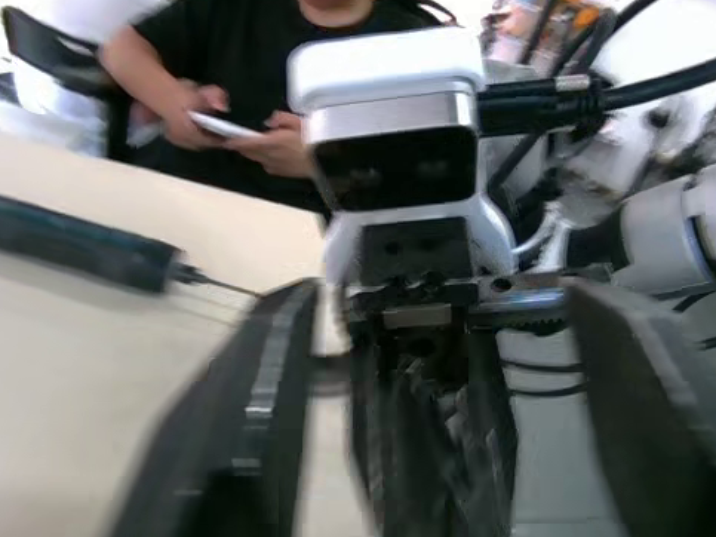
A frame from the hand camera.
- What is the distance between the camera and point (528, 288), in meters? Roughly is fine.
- roughly 0.16 m
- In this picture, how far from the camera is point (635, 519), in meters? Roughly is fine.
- roughly 0.07 m
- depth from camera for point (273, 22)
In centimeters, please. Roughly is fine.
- roughly 89 cm
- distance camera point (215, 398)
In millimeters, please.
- roughly 68 mm
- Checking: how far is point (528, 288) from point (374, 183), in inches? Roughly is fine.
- roughly 2 in
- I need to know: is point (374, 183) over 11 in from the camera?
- no
